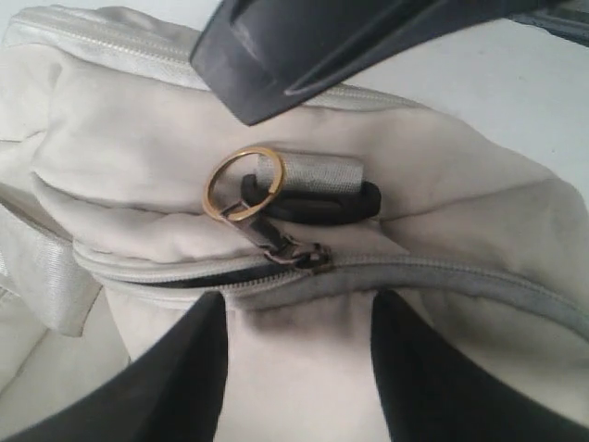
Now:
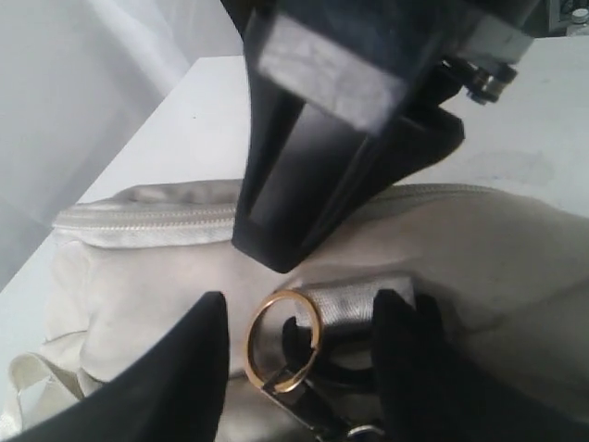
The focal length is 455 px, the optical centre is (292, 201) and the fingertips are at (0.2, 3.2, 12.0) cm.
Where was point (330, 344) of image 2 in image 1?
[284, 196]
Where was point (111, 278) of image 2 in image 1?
[84, 91]
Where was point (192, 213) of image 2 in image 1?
[178, 51]
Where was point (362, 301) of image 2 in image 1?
[319, 172]
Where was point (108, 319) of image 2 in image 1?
[74, 130]
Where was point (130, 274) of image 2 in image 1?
[104, 93]
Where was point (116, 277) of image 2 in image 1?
[89, 92]
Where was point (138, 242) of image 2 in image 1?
[119, 64]
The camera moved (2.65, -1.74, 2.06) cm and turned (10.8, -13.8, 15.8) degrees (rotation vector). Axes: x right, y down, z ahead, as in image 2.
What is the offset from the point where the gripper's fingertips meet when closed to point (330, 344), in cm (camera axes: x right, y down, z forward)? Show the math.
Match in image 1: (284, 196)
Lens distortion: small
With the camera's turn undone = (284, 196) rotated by (-10.8, 13.8, -15.8) degrees = (406, 270)
Disparity in x = 406 - 330 = 76 px
Pixels from centre = 406 - 292 = 114 px
Depth = (focal length * move right - pixels from centre * move ahead) / disparity = (455 * 2.65 - 114 * 2.06) / 76 = (1205.75 - 234.84) / 76 = 970.91 / 76 = 12.8 cm
Right of the camera = (x - centre x) * depth / focal length = (330 - 292) * 12.8 / 455 = 1.1 cm
Down from the camera = (y - centre y) * depth / focal length = (344 - 201) * 12.8 / 455 = 4.0 cm
From the fingertips = (right, down, depth) - fingertips = (1.1, 4.0, 12.8) - (0.2, 3.2, 12.0) = (0.9, 0.8, 0.8) cm
Would the fingertips close on that exact spot? maybe
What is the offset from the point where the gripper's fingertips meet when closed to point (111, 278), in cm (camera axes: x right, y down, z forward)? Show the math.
Match in image 1: (84, 91)
Lens distortion: small
With the camera's turn undone = (84, 91) rotated by (-10.8, 13.8, -15.8) degrees = (198, 224)
Disparity in x = 198 - 111 = 87 px
Pixels from centre = 198 - 292 = -94 px
Depth = (focal length * move right - pixels from centre * move ahead) / disparity = (455 * 2.65 - (-94) * 2.06) / 87 = (1205.75 - (-193.64)) / 87 = 1399.39 / 87 = 16.1 cm
Right of the camera = (x - centre x) * depth / focal length = (111 - 292) * 16.1 / 455 = -6.4 cm
Down from the camera = (y - centre y) * depth / focal length = (278 - 201) * 16.1 / 455 = 2.7 cm
From the fingertips = (right, down, depth) - fingertips = (-6.4, 2.7, 16.1) - (0.2, 3.2, 12.0) = (-6.6, -0.5, 4.1) cm
Would the fingertips close on that exact spot? no
